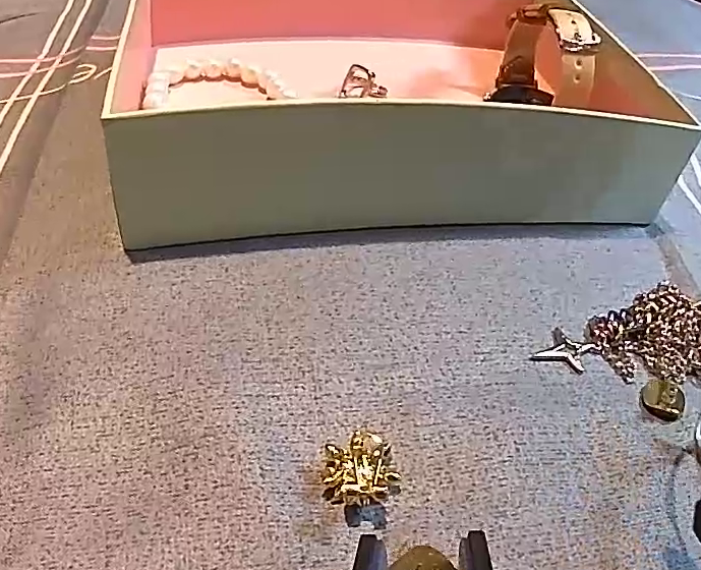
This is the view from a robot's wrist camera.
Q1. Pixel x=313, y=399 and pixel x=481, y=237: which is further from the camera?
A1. I think pixel x=481, y=237.

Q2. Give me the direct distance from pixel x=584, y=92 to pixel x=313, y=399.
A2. My estimate is 16.7 centimeters.

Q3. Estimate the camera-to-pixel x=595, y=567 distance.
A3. Close to 12.5 centimeters.

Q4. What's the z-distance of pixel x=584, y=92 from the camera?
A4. Maybe 23.1 centimeters.

